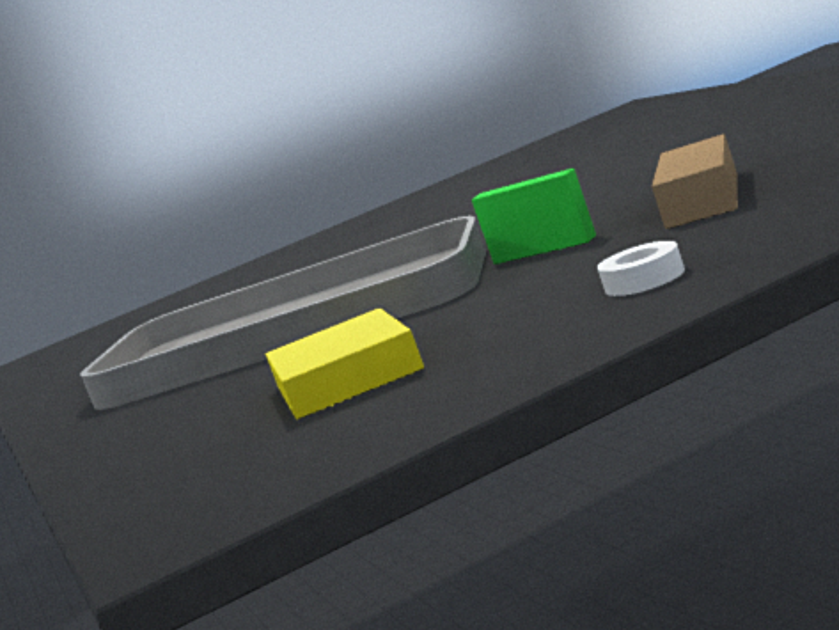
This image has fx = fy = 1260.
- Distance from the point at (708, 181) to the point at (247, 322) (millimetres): 483
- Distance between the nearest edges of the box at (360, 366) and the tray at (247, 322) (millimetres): 81
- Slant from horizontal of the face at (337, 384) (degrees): 90
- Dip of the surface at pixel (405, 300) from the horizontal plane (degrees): 90
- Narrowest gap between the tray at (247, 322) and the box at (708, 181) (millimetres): 164
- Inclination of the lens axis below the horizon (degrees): 12
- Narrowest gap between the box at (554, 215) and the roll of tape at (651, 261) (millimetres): 160
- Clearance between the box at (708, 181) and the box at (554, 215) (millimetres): 63
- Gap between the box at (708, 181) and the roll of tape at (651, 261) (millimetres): 116
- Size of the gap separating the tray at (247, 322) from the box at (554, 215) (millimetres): 12
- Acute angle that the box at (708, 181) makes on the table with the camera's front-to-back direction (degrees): 18
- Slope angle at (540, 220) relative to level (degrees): 90
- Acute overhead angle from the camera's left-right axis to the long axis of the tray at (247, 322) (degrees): 6
